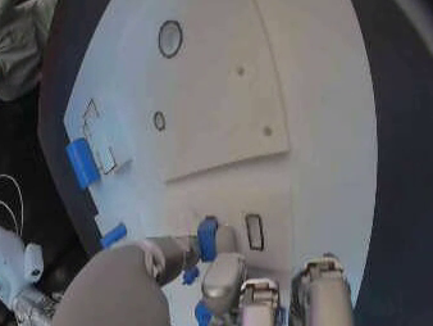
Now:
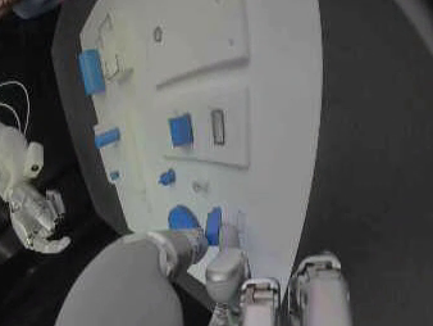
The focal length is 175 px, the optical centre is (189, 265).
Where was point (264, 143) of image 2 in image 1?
[310, 244]
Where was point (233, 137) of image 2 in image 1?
[274, 243]
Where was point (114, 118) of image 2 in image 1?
[117, 213]
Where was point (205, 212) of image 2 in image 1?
hidden
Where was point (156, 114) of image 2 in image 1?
[170, 213]
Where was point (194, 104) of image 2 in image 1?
[220, 206]
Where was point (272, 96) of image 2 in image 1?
[319, 194]
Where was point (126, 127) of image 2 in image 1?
[133, 225]
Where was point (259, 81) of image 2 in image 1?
[303, 176]
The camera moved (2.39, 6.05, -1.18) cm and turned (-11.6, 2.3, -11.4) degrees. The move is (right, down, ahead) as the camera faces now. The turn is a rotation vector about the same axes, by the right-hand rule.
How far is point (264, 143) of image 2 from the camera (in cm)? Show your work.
Match in image 1: (310, 244)
Lens distortion: too large to triangulate
Depth by eye ~ 11.7 cm
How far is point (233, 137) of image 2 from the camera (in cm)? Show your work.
Match in image 1: (274, 243)
Lens distortion: too large to triangulate
Depth by eye ~ 12.8 cm
